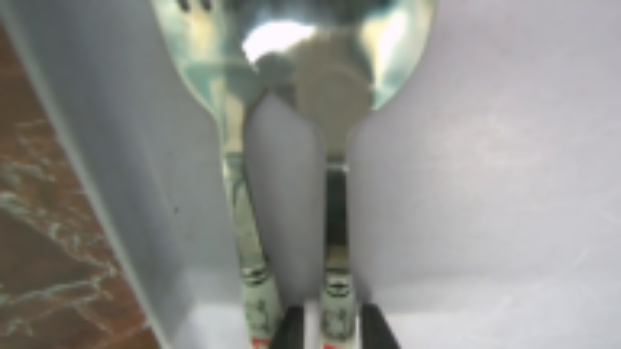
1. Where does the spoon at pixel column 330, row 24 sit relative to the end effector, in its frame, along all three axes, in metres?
0.000 to the left / 0.086 up / 0.001 back
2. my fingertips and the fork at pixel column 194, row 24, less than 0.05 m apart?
no
